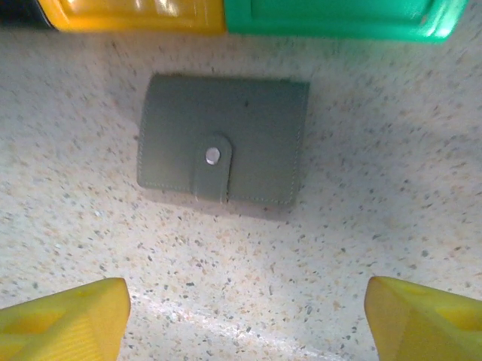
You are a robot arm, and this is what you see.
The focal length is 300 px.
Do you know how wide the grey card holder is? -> I'd say 10.2 cm.
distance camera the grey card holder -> Maybe 17.6 cm.
